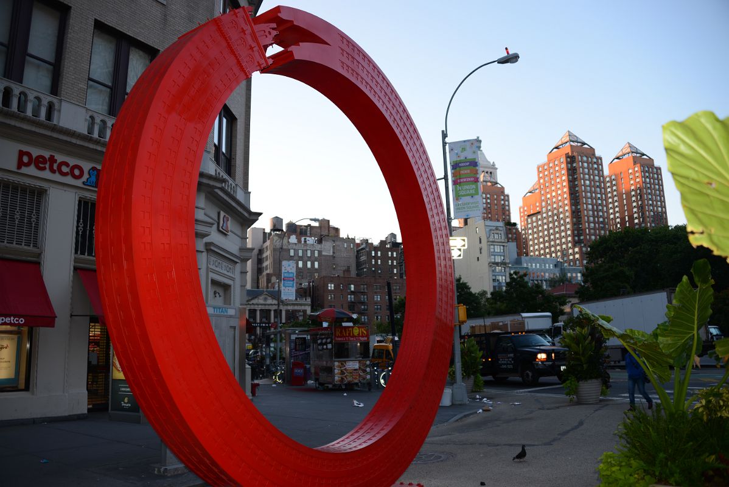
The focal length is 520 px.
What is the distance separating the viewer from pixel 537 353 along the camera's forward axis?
21.7m

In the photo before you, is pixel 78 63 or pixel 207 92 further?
pixel 78 63

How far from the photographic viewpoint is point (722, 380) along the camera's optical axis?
221 inches

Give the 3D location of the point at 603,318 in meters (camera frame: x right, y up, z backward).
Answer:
(3.41, -1.06, -7.48)

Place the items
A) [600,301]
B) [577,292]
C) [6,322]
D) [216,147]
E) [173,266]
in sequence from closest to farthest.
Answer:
[173,266], [6,322], [216,147], [600,301], [577,292]

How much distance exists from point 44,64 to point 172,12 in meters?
4.26

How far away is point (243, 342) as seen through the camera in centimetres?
974

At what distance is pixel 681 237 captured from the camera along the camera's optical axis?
54312 millimetres

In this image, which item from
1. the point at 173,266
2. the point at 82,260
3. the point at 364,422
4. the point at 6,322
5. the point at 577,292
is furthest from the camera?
the point at 577,292

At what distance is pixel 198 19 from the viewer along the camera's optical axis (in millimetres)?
16156

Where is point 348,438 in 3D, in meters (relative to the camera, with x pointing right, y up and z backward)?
(-0.18, -2.15, -5.78)

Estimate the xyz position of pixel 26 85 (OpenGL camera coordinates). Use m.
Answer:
(-7.90, 3.69, -12.26)

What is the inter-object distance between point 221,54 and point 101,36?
39.7 ft

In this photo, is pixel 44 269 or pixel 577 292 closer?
pixel 44 269

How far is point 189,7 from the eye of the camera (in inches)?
634

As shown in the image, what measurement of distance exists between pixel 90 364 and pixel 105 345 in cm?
63

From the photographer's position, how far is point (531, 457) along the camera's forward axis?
802 centimetres

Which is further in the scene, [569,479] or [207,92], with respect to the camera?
[569,479]

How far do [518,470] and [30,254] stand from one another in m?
11.1

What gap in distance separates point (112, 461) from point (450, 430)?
6.98 metres

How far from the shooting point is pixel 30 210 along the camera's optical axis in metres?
12.0

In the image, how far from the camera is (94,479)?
6586mm

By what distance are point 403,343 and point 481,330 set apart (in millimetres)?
30662
